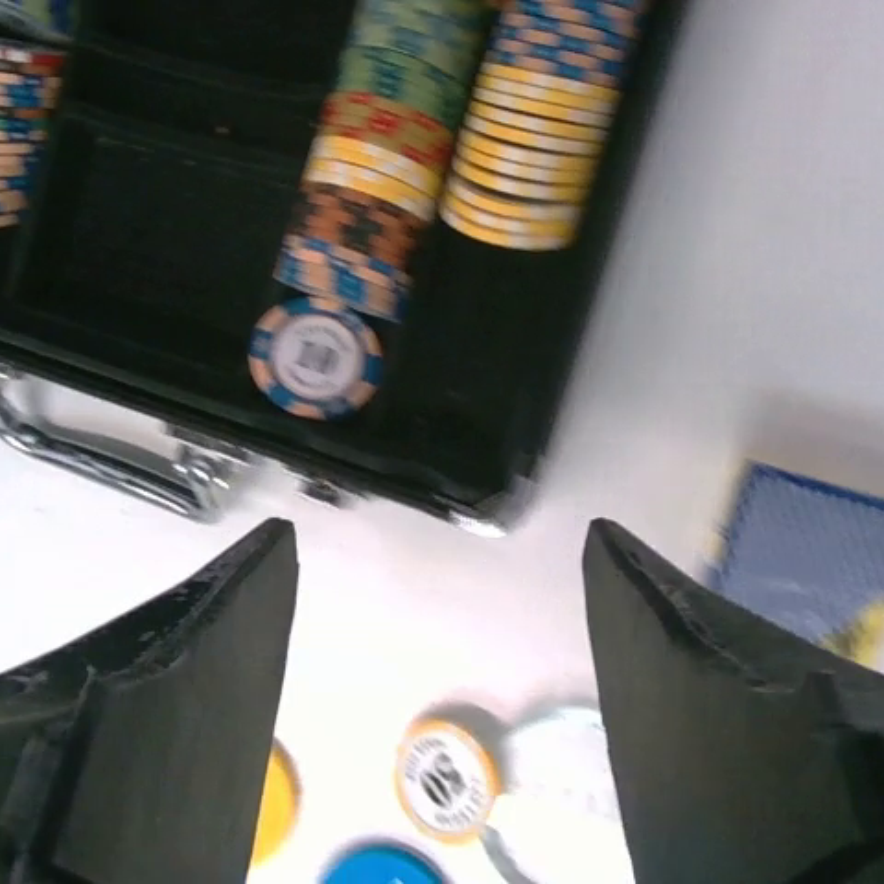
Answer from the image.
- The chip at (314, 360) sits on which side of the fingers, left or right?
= left
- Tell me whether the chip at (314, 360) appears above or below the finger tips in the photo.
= above
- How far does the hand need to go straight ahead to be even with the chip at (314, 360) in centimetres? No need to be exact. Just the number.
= 10
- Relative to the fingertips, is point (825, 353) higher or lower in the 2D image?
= higher
